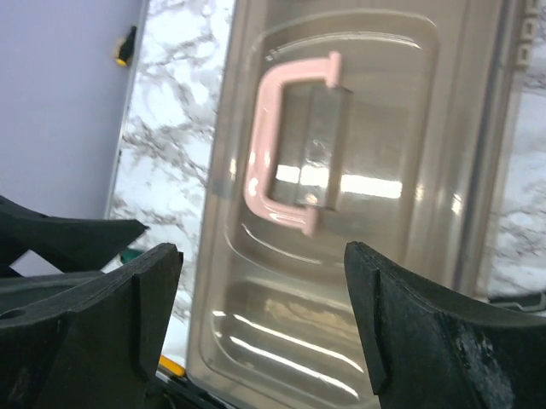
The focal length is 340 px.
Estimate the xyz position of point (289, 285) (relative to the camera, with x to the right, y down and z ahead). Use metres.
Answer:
(0.010, 0.055, 0.230)

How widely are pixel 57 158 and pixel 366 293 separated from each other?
0.648 meters

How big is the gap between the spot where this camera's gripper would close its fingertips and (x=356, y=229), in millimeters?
84

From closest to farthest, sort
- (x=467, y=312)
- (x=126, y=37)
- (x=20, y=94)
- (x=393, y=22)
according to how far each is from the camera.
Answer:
(x=467, y=312) → (x=393, y=22) → (x=20, y=94) → (x=126, y=37)

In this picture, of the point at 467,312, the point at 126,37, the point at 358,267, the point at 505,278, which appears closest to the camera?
the point at 467,312

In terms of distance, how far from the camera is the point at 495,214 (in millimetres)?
355

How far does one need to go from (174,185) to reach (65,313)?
0.510 meters

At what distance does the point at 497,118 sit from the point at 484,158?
2.2 centimetres

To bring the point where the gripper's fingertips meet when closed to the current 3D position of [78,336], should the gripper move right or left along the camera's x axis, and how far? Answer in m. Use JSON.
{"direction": "left", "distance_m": 0.037}

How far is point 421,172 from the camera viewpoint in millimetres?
194

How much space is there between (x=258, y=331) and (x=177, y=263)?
0.383 ft

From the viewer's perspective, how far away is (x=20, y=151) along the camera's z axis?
0.541m

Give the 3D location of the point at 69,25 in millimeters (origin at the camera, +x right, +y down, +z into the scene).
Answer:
(-351, -308, 565)

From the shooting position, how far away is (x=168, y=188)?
0.571 meters

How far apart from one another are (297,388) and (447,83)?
21.3 centimetres

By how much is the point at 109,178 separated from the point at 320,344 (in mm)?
619

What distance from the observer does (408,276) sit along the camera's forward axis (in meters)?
0.100

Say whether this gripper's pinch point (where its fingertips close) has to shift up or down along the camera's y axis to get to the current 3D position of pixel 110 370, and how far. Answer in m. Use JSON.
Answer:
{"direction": "down", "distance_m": 0.023}

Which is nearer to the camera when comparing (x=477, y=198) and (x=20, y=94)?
(x=477, y=198)

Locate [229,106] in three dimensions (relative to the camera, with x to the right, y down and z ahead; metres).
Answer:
(-0.036, -0.078, 0.261)

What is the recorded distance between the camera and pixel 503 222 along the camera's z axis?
0.351 meters

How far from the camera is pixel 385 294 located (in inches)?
3.77

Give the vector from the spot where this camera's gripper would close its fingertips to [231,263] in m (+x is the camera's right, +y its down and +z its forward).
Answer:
(-0.027, 0.024, 0.104)

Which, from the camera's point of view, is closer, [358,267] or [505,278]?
[358,267]

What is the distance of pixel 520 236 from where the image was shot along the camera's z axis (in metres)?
0.344

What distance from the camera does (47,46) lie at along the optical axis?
1.780 feet
